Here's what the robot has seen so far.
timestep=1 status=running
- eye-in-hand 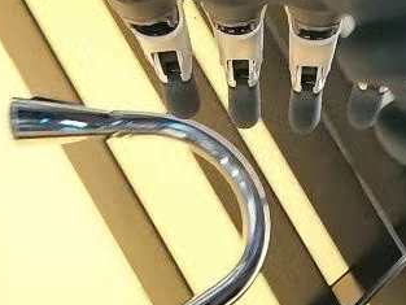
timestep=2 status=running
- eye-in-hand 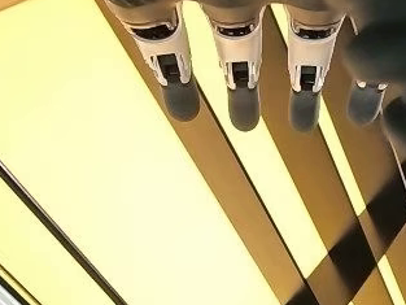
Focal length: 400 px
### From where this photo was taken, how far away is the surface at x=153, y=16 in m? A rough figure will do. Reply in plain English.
Approximately 0.10 m.

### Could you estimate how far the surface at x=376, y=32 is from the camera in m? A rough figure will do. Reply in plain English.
It's roughly 0.06 m from the lens.

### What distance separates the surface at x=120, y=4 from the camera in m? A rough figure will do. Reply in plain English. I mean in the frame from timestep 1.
About 0.10 m from the camera.

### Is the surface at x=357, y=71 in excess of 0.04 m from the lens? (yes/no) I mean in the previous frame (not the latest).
Yes.

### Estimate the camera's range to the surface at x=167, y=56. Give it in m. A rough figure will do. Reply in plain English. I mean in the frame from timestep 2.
About 0.14 m from the camera.

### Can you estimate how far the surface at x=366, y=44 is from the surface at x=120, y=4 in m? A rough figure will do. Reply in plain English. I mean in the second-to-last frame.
That's roughly 0.06 m.

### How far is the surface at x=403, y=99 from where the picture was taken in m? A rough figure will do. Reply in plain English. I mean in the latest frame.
0.06 m, roughly.

